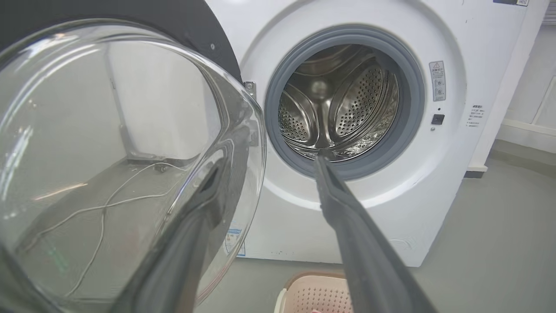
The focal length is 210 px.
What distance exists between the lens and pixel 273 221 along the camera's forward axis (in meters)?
0.591

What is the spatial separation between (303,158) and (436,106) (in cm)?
31.1

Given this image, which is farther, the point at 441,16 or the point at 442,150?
the point at 442,150

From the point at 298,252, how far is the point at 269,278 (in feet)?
0.383

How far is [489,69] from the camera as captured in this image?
1.281 feet

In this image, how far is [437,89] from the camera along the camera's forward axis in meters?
0.432

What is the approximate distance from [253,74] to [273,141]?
0.154m

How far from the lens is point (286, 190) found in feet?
1.839

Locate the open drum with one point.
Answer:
(338, 108)

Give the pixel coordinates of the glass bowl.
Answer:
(108, 130)

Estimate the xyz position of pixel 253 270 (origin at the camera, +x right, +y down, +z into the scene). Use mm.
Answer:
(-71, 372, 662)

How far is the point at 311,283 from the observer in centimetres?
50.1

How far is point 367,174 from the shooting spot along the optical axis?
1.739ft

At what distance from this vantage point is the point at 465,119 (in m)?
0.435

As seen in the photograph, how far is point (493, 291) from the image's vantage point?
590 millimetres

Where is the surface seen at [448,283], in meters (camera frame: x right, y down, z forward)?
(0.523, 0.404, 0.620)

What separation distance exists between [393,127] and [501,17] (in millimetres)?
270

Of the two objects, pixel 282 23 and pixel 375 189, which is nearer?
pixel 282 23

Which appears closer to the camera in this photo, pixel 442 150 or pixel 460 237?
pixel 442 150
